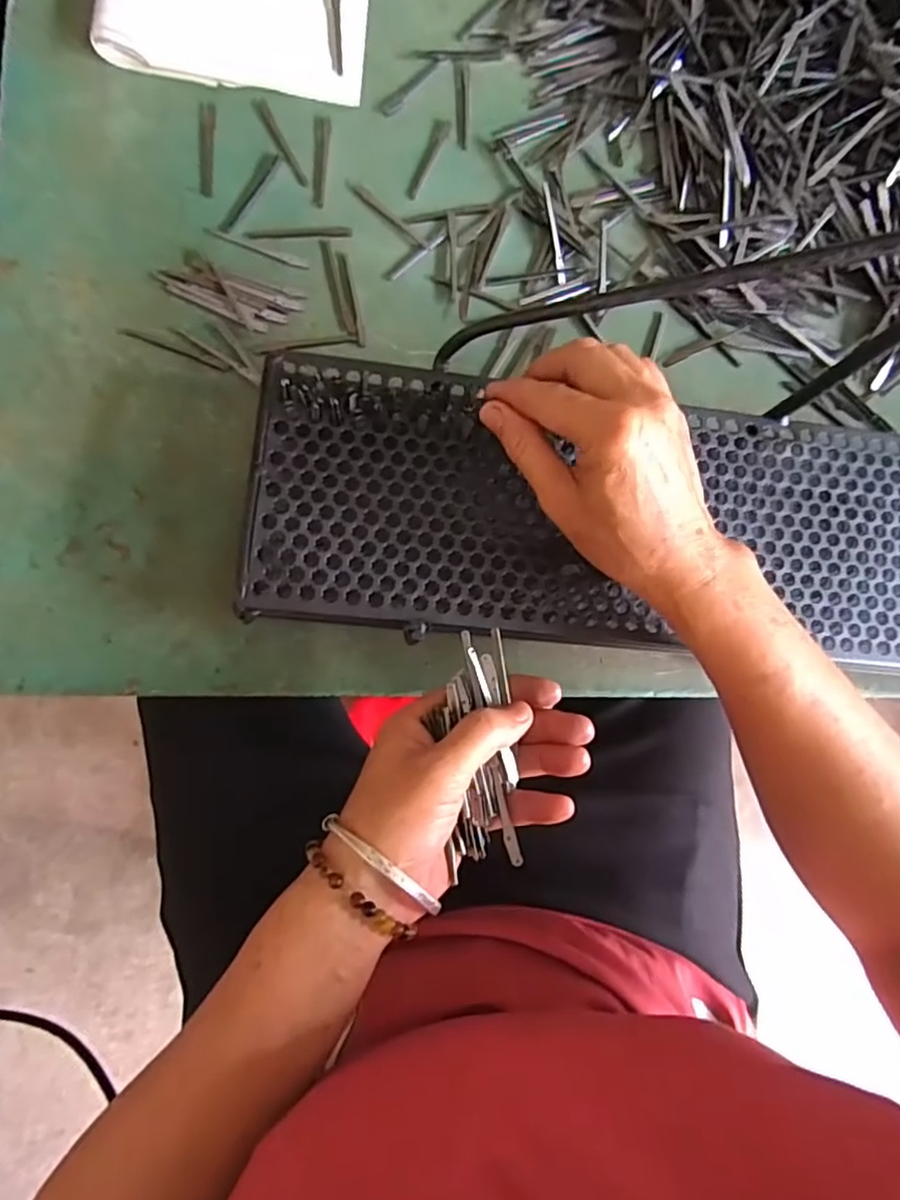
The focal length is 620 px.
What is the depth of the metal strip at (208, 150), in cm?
42.1
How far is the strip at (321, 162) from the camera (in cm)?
42.4
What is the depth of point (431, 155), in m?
0.432
